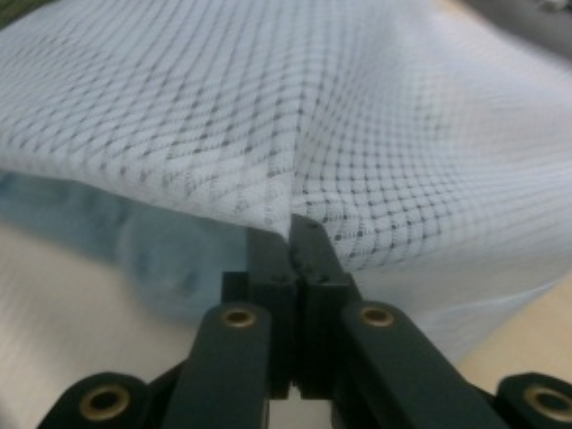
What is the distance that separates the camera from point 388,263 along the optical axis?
15.9cm

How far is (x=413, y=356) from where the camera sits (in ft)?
0.208

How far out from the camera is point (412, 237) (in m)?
0.161

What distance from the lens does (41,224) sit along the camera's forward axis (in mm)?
216

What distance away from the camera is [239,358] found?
60 millimetres

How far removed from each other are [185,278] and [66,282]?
6.2cm

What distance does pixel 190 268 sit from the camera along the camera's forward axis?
212 millimetres

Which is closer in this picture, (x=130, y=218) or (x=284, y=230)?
(x=284, y=230)

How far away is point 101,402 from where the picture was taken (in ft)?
0.182

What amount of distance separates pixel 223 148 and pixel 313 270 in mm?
60

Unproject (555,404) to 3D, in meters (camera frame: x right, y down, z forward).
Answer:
(0.036, 0.025, 0.059)

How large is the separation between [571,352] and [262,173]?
0.264 m

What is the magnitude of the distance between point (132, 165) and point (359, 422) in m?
0.089

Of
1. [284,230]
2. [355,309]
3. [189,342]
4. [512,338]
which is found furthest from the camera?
[512,338]

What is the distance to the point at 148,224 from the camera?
8.66 inches

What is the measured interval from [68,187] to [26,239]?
1.42 inches

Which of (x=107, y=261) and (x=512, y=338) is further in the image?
(x=512, y=338)

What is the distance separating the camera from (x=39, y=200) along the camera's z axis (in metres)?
0.220

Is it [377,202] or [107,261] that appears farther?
[107,261]

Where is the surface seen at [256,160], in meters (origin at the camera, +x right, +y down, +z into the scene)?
(-0.009, -0.016, 0.125)

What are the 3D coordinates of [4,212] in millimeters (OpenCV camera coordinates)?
(-153, -1, 215)

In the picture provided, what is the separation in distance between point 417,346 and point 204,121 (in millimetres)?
101

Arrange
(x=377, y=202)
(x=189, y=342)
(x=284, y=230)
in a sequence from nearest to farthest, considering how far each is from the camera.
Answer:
(x=284, y=230) < (x=377, y=202) < (x=189, y=342)
